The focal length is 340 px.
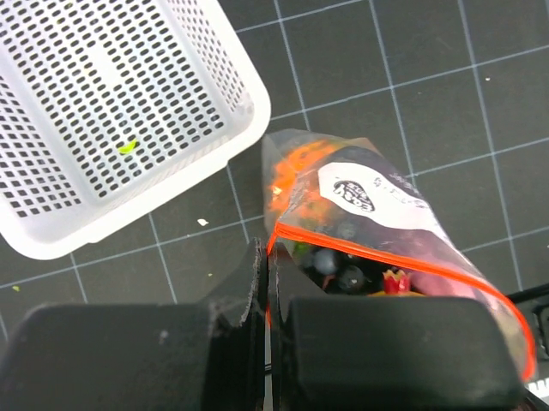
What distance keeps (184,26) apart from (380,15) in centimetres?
22.6

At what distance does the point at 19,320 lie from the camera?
40.2cm

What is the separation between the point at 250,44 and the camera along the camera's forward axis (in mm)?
390

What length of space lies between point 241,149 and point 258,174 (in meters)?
0.103

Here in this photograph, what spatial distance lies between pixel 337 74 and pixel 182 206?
241 millimetres

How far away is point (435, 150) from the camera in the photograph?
0.406 metres

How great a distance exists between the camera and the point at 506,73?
40.2 centimetres

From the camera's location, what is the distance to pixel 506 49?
0.400 meters

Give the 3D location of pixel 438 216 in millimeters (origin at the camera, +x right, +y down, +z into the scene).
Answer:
(201, 11, 411)

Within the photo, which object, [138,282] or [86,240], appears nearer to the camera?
[86,240]

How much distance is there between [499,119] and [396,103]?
13.0 cm

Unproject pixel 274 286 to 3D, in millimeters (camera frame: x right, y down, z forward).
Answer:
(0, 22, 92)

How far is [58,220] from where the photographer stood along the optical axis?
1.100ft

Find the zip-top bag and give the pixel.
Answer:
(369,197)

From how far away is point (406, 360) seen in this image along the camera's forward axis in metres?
0.031

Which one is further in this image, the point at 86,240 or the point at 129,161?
the point at 129,161

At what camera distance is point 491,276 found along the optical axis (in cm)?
41.9

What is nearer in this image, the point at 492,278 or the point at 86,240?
the point at 86,240
